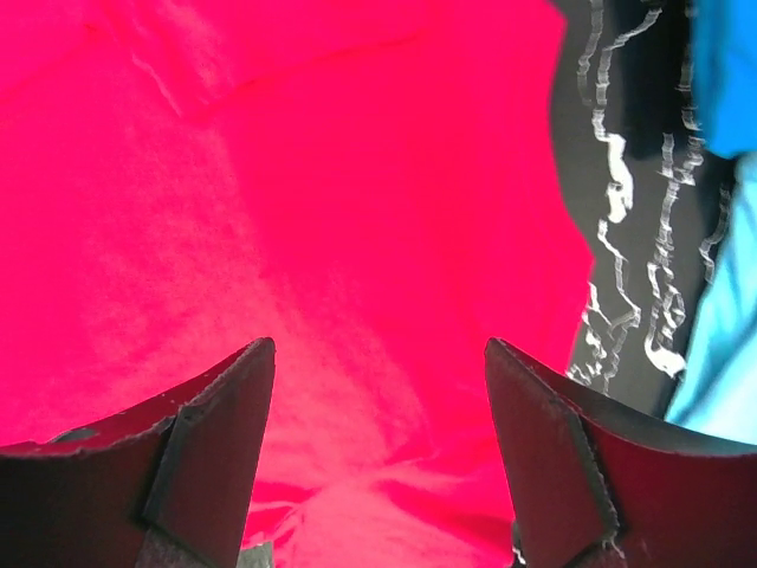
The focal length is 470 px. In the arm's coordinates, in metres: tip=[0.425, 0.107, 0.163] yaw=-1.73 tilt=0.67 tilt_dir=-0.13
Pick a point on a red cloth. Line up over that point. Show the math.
Red cloth: at (322, 176)
Going straight down, the gripper lands at: (385, 274)
Error right in the picture ≈ -0.037 m
Error up in the picture ≈ 0.060 m
Picture right, in the arm's axes = (cos(yaw), sin(yaw)) = (cos(-1.73), sin(-1.73)) = (-0.159, -0.987)
Picture up, in the arm's axes = (-sin(yaw), cos(yaw)) = (0.987, -0.159)
Move = error right · picture right + error up · picture up = -0.037 · (-0.159, -0.987) + 0.060 · (0.987, -0.159) = (0.065, 0.027) m
Goal = tip + move = (0.425, 0.107) + (0.065, 0.027) = (0.490, 0.134) m
Length of the move = √(0.065² + 0.027²) = 0.070 m
Lined up before the move (within 0.02 m)? 0.070 ≥ 0.02, so no
